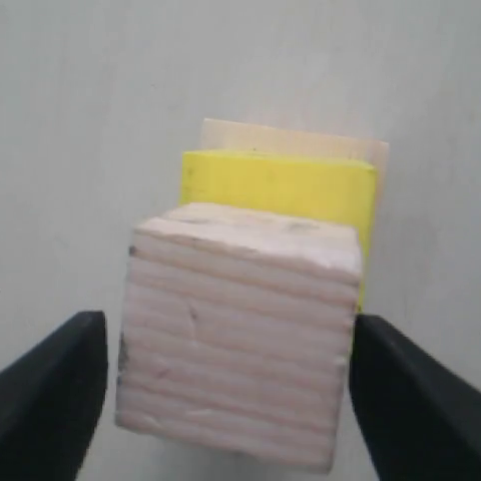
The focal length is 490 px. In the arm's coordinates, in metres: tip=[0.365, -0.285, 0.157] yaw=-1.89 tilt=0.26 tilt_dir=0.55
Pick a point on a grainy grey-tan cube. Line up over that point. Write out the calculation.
Grainy grey-tan cube: at (236, 342)
Spot straight below the gripper: (235, 349)
Error right in the image ~ 0.003 m
Error up in the image ~ 0.010 m
Image right, in the arm's axes = (cos(yaw), sin(yaw)) = (cos(-1.89), sin(-1.89)) = (-0.314, -0.949)
Image up, in the arm's axes = (-sin(yaw), cos(yaw)) = (0.949, -0.314)
Move = error right * image right + error up * image up = 0.003 * (-0.314, -0.949) + 0.010 * (0.949, -0.314) = (0.009, -0.006) m
Target = tip + move = (0.365, -0.285) + (0.009, -0.006) = (0.374, -0.291) m
Length of the move = sqrt(0.009**2 + (-0.006)**2) = 0.011 m
Lined up before the move (within 0.02 m)? 0.011 < 0.02, so yes
